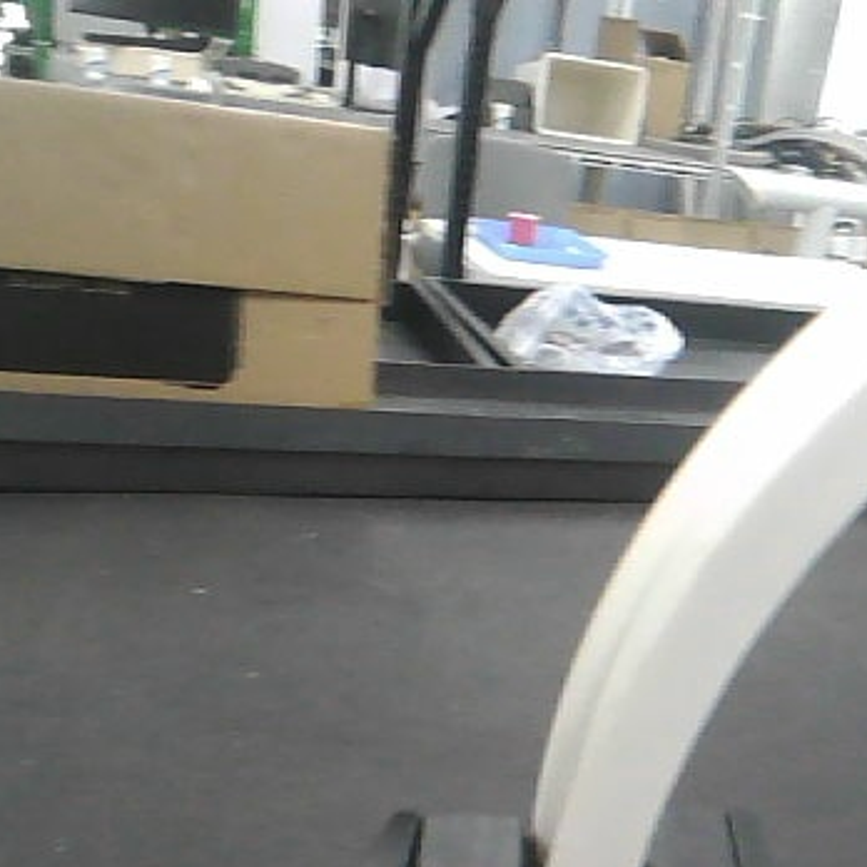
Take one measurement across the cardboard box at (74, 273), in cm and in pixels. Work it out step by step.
True span: about 21.2 cm
Endpoints: (68, 393), (84, 89)
Span in the image = sqrt((84 - 68)^2 + (393 - 89)^2) = 304 px
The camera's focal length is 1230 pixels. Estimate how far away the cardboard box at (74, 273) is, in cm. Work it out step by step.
Distance from the camera = focal length * true span / span in the image = 1230 * 21.2 / 304 = 85.8 cm
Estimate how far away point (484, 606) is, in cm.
86.2
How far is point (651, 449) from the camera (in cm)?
106.7
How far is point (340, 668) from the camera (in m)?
0.755
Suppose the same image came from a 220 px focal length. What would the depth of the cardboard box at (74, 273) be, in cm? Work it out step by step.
Distance from the camera = focal length * true span / span in the image = 220 * 21.2 / 304 = 15.3 cm
